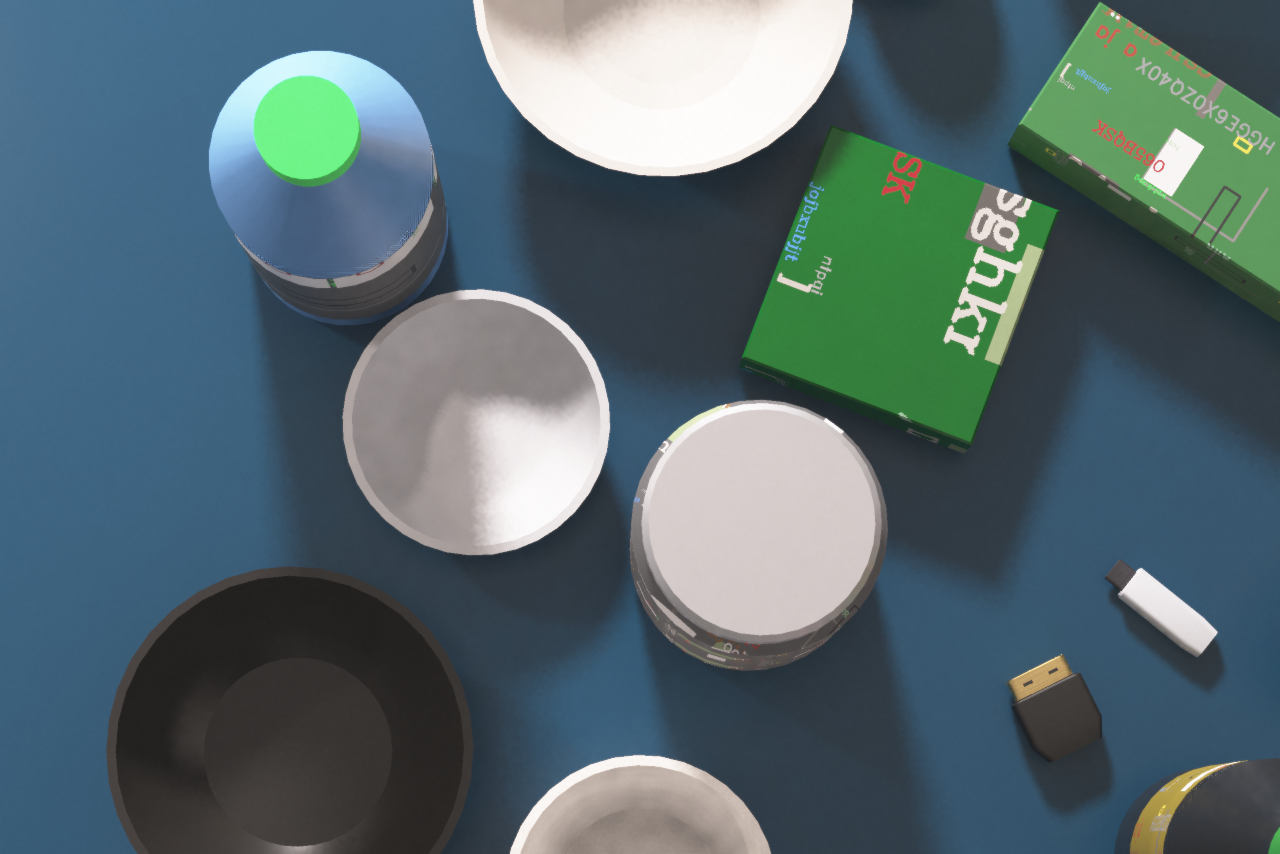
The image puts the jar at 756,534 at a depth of one hundred eighteen centimetres.
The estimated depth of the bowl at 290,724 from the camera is one hundred twenty-nine centimetres.
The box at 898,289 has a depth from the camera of one hundred twenty-eight centimetres.
